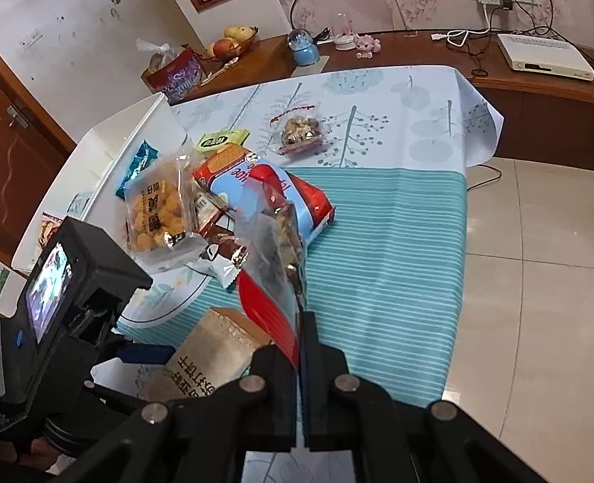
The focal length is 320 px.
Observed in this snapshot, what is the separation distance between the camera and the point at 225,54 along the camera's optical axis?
1.019 metres

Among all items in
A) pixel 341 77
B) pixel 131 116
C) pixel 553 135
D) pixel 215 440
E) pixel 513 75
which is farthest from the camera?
pixel 553 135

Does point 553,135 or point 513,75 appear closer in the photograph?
point 513,75

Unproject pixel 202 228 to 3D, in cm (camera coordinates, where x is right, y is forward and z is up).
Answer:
(-9.9, 31.7, 1.4)

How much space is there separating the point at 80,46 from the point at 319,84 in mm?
2106

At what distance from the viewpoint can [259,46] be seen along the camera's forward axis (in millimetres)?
1087

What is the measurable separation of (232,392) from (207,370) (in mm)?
137

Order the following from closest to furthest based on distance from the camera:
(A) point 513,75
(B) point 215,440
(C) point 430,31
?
1. (B) point 215,440
2. (A) point 513,75
3. (C) point 430,31

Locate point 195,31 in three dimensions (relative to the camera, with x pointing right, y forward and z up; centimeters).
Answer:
(-47.4, 116.8, 97.9)

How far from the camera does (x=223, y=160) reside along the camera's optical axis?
11.78 inches

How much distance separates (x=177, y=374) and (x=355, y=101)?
0.346 meters

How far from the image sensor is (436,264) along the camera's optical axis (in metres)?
0.214

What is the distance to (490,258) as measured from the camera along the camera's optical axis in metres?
0.827

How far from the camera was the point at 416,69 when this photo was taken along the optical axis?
1.143ft

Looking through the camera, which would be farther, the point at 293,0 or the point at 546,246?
the point at 293,0

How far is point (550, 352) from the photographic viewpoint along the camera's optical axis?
611 mm

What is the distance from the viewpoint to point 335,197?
0.928 ft

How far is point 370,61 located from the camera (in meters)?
0.940

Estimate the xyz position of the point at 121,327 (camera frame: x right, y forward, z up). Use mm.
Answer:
(-192, 297, -95)

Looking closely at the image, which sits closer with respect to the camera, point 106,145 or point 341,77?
point 341,77

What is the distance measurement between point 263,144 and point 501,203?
0.905 metres

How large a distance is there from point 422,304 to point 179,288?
0.736ft

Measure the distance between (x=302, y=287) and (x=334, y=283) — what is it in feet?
0.392
